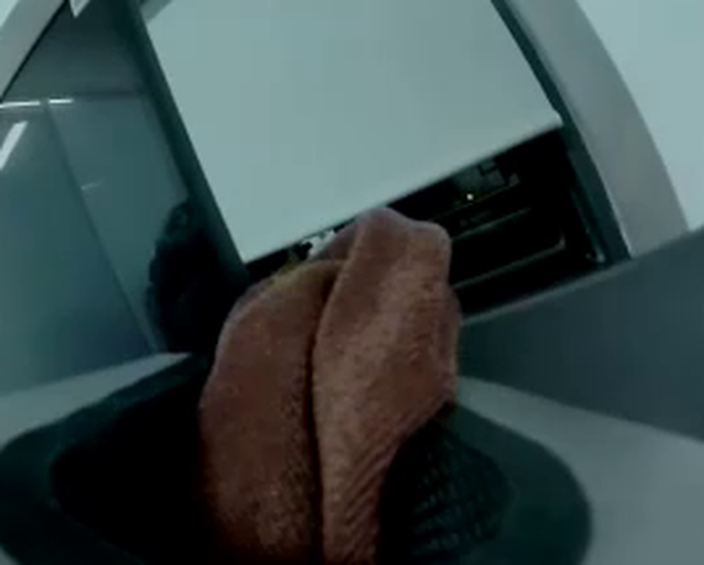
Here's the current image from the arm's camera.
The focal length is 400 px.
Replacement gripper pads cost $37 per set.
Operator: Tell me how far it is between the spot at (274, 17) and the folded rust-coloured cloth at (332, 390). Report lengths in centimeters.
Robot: 64 cm
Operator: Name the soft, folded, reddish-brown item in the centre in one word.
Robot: Cloth
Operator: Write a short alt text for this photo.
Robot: A reddish-brown cloth is held by a dark gripper in front of a partly open compartment with a pale panel.
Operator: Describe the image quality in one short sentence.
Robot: The photo is dim and slightly blurry, with a cool greenish tint.
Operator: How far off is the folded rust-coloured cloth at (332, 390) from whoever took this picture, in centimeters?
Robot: 10 cm
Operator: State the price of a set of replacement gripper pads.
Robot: $37 per set
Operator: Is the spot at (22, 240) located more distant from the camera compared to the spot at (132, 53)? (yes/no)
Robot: yes
